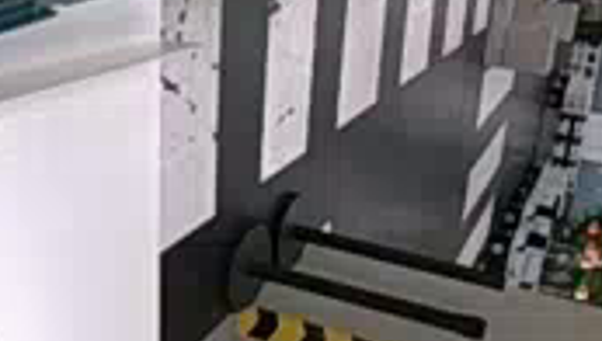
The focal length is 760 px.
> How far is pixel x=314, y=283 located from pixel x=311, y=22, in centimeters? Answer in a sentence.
Measured point to point, pixel x=314, y=283 and pixel x=311, y=22 are 99.5 centimeters apart.
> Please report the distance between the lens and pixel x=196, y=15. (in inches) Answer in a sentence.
Along the camera's viewing axis, pixel x=196, y=15 is 84.4 inches out.
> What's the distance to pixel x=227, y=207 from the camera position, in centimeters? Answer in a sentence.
Pixel x=227, y=207 has a depth from the camera of 260.2 centimeters.
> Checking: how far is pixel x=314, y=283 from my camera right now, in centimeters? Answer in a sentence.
The distance from the camera to pixel x=314, y=283 is 264.8 centimeters.
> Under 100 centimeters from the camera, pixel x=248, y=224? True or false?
False.
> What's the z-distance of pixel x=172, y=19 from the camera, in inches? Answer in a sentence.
The camera sees pixel x=172, y=19 at a depth of 80.4 inches.
